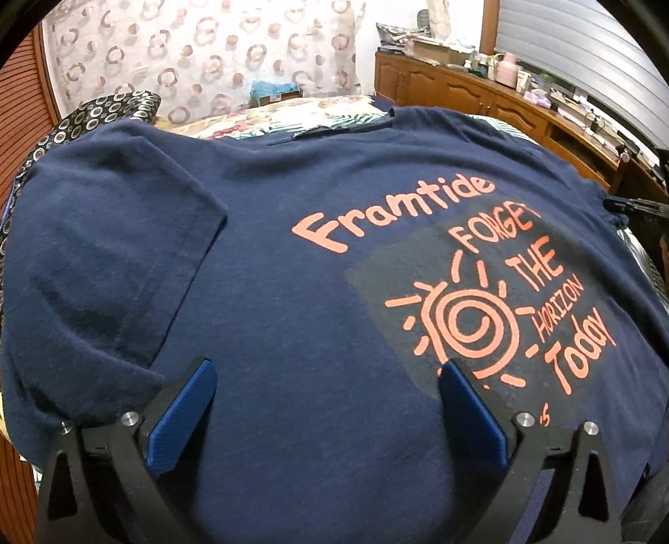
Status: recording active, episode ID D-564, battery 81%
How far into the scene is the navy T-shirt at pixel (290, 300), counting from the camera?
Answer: 13.0 cm.
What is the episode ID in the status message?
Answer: D-564
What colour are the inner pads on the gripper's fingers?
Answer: Blue
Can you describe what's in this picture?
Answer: A gripper with two black fingers is over a dark printed garment spread on a bed, with a curtain and a cluttered wooden cabinet in the background.
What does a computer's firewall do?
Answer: It monitors network traffic and blocks connections that its rules don't allow.
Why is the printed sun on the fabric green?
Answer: The printed sun is actually orange, not green.
